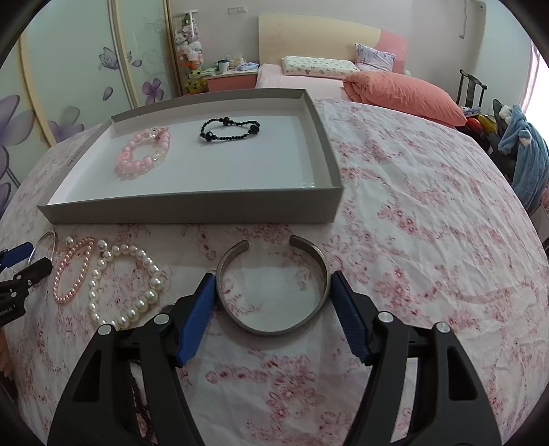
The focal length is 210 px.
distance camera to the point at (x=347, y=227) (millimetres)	148
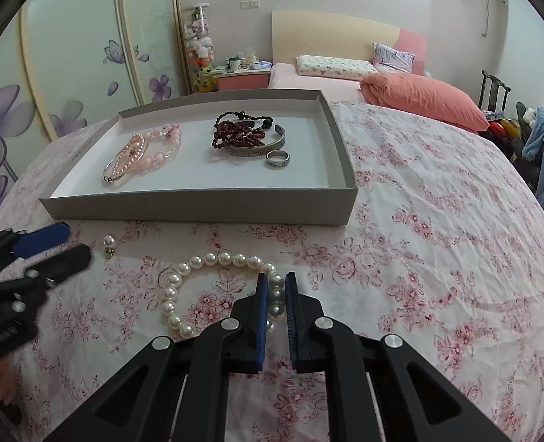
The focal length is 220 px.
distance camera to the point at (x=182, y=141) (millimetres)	245
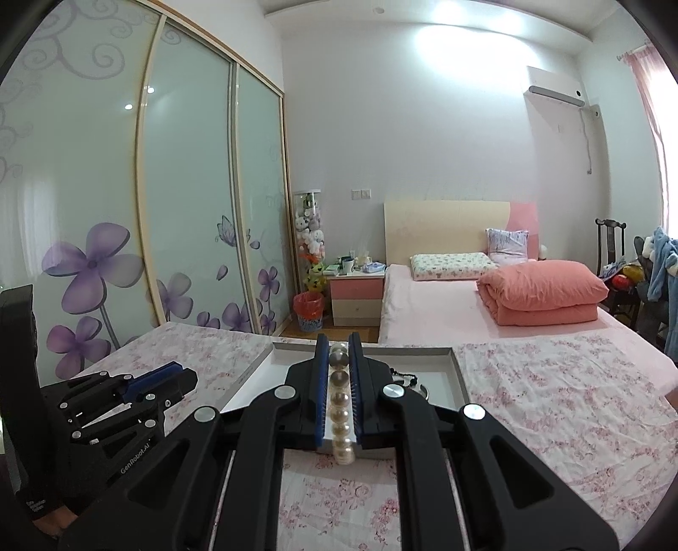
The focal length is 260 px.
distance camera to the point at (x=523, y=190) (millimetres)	1917
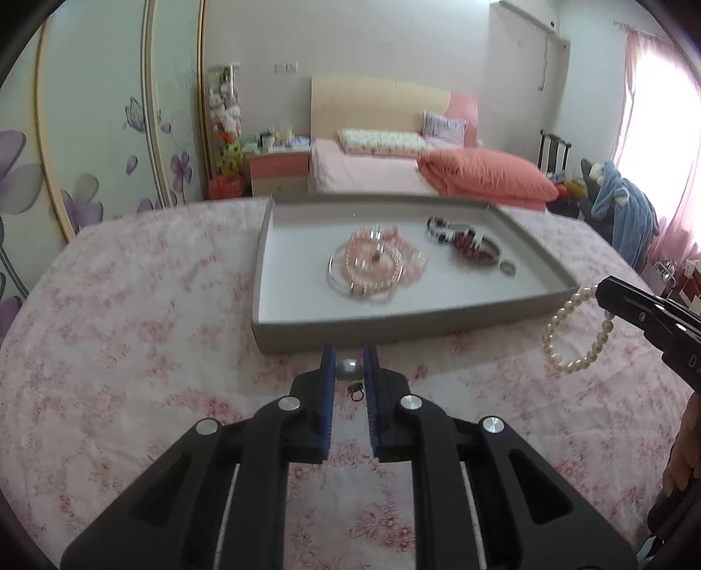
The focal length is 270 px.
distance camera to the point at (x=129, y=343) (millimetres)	173
